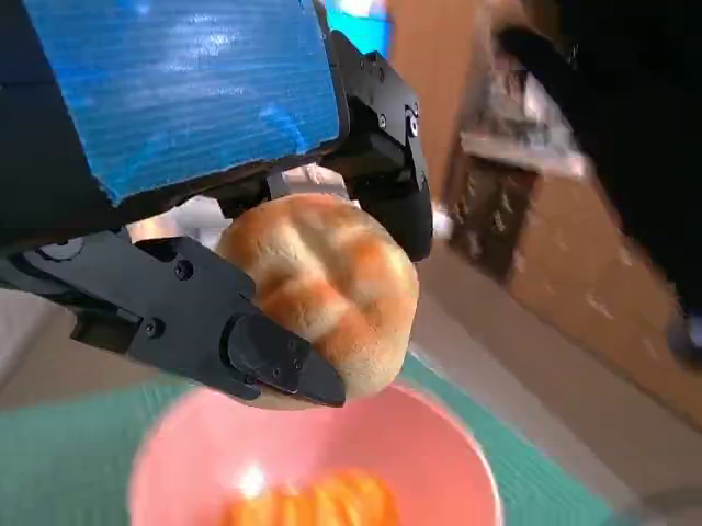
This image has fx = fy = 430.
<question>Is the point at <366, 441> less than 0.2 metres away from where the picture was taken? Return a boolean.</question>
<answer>false</answer>
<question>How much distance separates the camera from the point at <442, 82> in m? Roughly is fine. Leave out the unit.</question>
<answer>3.2</answer>
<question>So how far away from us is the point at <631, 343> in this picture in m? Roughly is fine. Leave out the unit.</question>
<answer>2.0</answer>
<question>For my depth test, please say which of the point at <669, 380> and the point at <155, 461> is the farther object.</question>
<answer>point at <669, 380></answer>
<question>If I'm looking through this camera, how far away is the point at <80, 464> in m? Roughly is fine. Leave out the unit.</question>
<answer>0.3</answer>
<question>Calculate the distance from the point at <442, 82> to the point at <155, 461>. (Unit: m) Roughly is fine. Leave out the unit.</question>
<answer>3.4</answer>
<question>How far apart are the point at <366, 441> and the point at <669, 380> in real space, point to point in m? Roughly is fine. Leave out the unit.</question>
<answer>2.1</answer>
